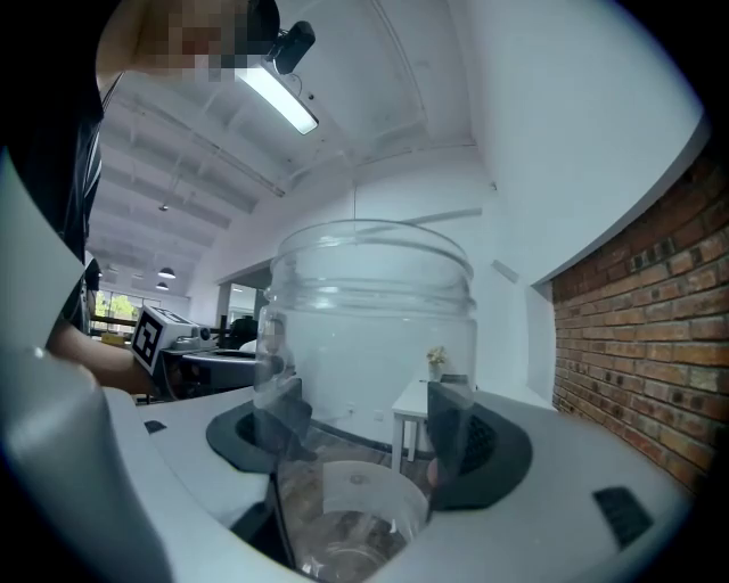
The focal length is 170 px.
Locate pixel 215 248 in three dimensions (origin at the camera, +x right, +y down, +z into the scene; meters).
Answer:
(-4.751, -1.375, 4.348)

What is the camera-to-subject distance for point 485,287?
1.156 meters

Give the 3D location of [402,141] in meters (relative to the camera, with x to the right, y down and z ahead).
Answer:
(0.436, -1.774, 1.619)

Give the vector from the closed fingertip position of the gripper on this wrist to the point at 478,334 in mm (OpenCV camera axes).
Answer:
(849, 261, 1017)

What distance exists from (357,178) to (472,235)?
1.503m

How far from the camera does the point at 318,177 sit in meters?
2.265

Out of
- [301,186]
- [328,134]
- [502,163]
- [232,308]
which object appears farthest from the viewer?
[232,308]

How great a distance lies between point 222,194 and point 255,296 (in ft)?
12.996

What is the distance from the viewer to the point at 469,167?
127.2 cm

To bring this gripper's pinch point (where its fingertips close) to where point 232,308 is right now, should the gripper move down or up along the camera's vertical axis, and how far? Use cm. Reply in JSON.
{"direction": "down", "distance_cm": 50.2}

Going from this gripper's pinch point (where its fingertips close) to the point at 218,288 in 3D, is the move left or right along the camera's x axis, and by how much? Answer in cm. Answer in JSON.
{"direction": "left", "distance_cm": 460.7}

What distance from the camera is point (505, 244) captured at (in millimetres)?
1002

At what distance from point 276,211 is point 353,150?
1.752 metres

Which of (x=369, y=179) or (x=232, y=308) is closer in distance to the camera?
(x=369, y=179)

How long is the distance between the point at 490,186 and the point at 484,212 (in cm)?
31.2

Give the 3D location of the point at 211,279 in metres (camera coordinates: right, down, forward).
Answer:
(-4.544, -0.369, 4.050)

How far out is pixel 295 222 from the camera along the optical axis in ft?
7.582

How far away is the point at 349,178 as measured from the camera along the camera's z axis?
195.6cm

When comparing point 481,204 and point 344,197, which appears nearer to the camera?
point 481,204

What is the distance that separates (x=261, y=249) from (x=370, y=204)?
2.093 m

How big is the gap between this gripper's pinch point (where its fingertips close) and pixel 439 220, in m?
1.624

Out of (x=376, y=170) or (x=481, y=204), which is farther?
(x=376, y=170)

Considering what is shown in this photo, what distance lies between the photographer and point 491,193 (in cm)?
115.4

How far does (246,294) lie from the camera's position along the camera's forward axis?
542.5cm

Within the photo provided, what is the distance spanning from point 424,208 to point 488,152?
2.627 feet

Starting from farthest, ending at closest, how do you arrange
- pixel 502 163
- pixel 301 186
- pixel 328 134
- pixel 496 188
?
pixel 301 186, pixel 328 134, pixel 496 188, pixel 502 163

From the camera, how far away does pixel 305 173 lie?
241.0 cm
